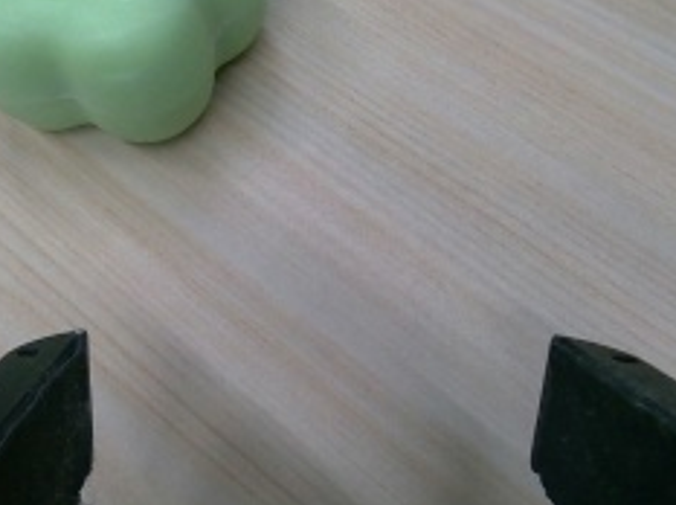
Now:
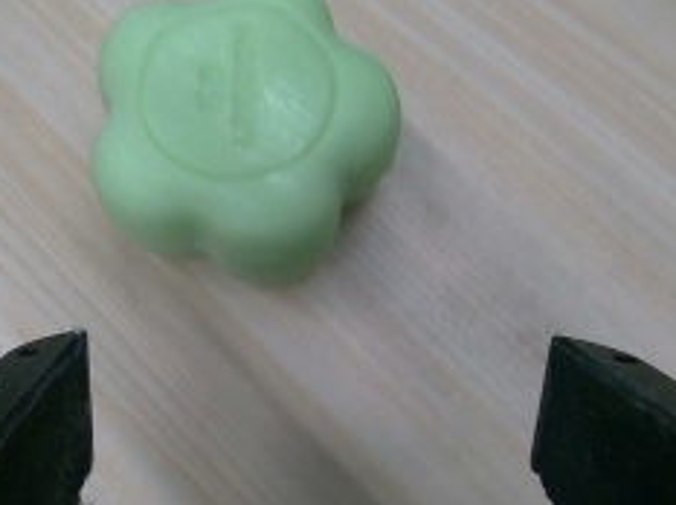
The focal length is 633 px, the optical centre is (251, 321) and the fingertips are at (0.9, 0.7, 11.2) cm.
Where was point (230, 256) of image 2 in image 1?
[92, 87]
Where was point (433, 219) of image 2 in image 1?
[330, 64]
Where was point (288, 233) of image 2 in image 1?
[141, 41]
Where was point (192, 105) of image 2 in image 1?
out of view
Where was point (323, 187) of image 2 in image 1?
out of view
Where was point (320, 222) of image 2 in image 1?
[177, 29]
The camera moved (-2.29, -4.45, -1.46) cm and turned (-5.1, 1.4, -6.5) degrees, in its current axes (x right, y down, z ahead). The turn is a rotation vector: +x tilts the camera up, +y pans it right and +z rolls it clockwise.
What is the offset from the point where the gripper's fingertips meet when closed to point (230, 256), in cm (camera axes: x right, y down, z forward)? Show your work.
In image 1: (92, 87)
Lens distortion: small
Without the rotation = (92, 87) rotated by (5.1, -1.4, 6.5) degrees = (101, 1)
Shift in y = 1 − 256 = -255 px
Pixels from centre = 1 − 321 = -320 px
Depth = (focal length × move down − pixels from centre × move ahead) / shift = (633 × (-4.45) − (-320) × (-1.46)) / (-255) = (-2816.85 − 467.2) / (-255) = -3284.05 / (-255) = 12.9 cm
Right of the camera = (x − centre x) × depth / focal length = (230 − 251) × 12.9 / 633 = -0.4 cm
Down from the camera = (y − centre y) × depth / focal length = (256 − 321) × 12.9 / 633 = -1.3 cm
Offset = (right, down, depth) − fingertips = (-0.4, -1.3, 12.9) − (0.9, 0.7, 11.2) = (-1.3, -2.0, 1.7) cm
Between the fingers? no
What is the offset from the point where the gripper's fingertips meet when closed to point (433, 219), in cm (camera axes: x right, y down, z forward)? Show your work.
In image 1: (330, 64)
Lens distortion: small
Without the rotation = (330, 64) rotated by (5.1, -1.4, 6.5) degrees = (350, 7)
Shift in y = 7 − 219 = -212 px
Pixels from centre = 7 − 321 = -314 px
Depth = (focal length × move down − pixels from centre × move ahead) / shift = (633 × (-4.45) − (-314) × (-1.46)) / (-212) = (-2816.85 − 458.44) / (-212) = -3275.29 / (-212) = 15.4 cm
Right of the camera = (x − centre x) × depth / focal length = (433 − 251) × 15.4 / 633 = 4.4 cm
Down from the camera = (y − centre y) × depth / focal length = (219 − 321) × 15.4 / 633 = -2.5 cm
Offset = (right, down, depth) − fingertips = (4.4, -2.5, 15.4) − (0.9, 0.7, 11.2) = (3.5, -3.2, 4.2) cm
Between the fingers? no
